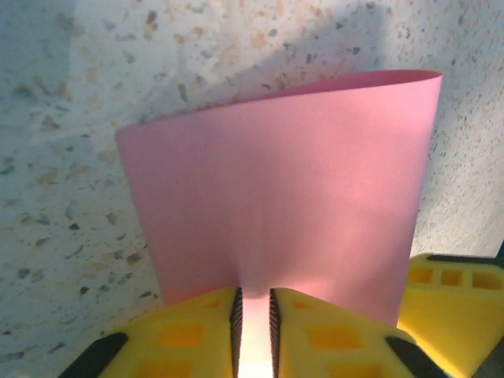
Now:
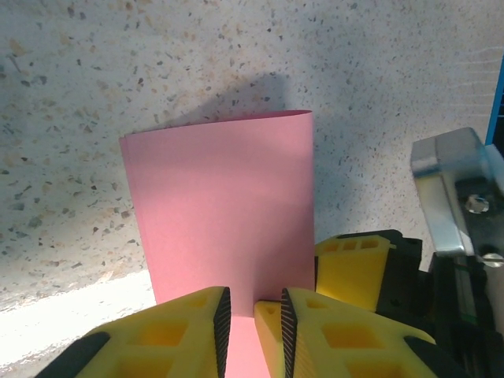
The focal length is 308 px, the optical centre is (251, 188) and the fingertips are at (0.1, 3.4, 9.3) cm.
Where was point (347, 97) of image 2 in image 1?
[454, 45]
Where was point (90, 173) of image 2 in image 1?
[65, 204]
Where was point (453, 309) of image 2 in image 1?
out of view
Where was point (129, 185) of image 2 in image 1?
[138, 213]
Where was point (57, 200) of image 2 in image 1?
[4, 259]
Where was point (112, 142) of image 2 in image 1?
[102, 142]
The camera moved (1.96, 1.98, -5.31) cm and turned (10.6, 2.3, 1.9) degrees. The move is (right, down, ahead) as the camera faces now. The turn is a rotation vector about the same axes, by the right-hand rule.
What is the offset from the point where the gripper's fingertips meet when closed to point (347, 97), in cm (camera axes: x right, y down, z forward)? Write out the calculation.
In image 1: (454, 45)
Lens distortion: small
Without the rotation = (454, 45) rotated by (-10.6, -2.3, -1.9) degrees = (421, 106)
Parallax in x = 421 − 347 = 74 px
Pixels from centre = 421 − 251 = 170 px
Depth = (focal length × move right − pixels from centre × move ahead) / parallax = (308 × 1.96 − 170 × (-5.31)) / 74 = (603.68 − (-902.7)) / 74 = 1506.38 / 74 = 20.4 cm
Right of the camera = (x − centre x) × depth / focal length = (347 − 251) × 20.4 / 308 = 6.4 cm
Down from the camera = (y − centre y) × depth / focal length = (97 − 188) × 20.4 / 308 = -6.0 cm
From the fingertips = (right, down, depth) − fingertips = (6.4, -6.0, 20.4) − (0.1, 3.4, 9.3) = (6.3, -9.4, 11.1) cm
Would closing now pinch that exact spot? no
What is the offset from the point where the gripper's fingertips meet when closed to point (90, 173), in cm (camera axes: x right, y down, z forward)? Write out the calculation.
In image 1: (65, 204)
Lens distortion: small
Without the rotation = (65, 204) rotated by (-10.6, -2.3, -1.9) degrees = (43, 270)
Parallax in y = 270 − 173 = 97 px
Pixels from centre = 270 − 188 = 82 px
Depth = (focal length × move down − pixels from centre × move ahead) / parallax = (308 × 1.98 − 82 × (-5.31)) / 97 = (609.84 − (-435.42)) / 97 = 1045.26 / 97 = 10.8 cm
Right of the camera = (x − centre x) × depth / focal length = (90 − 251) × 10.8 / 308 = -5.6 cm
Down from the camera = (y − centre y) × depth / focal length = (173 − 188) × 10.8 / 308 = -0.5 cm
From the fingertips = (right, down, depth) − fingertips = (-5.6, -0.5, 10.8) − (0.1, 3.4, 9.3) = (-5.7, -3.9, 1.5) cm
Would closing now pinch that exact spot? no
